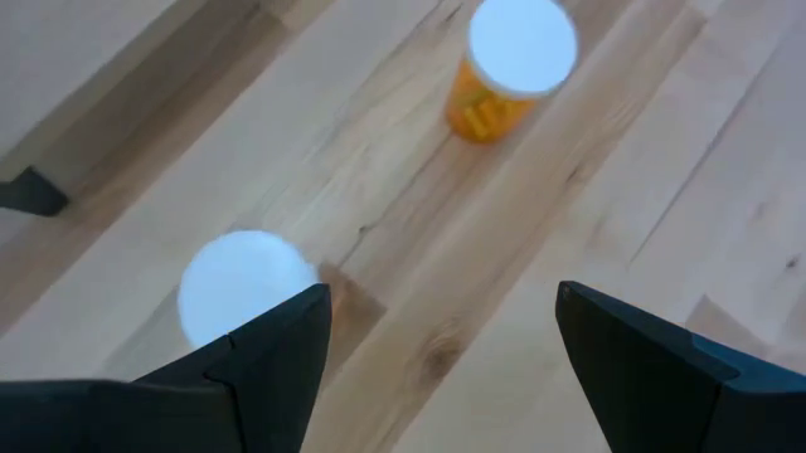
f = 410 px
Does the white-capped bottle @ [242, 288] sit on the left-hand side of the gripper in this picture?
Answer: yes
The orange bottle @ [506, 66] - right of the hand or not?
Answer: yes
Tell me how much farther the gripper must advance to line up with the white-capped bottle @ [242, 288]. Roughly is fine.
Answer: About 2 centimetres along the axis.
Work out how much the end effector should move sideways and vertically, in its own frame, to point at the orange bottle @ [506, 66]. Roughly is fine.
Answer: It's 3 centimetres to the right and 6 centimetres up.
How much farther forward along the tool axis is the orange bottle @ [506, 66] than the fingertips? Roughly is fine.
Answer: 8 centimetres in the pointing direction.
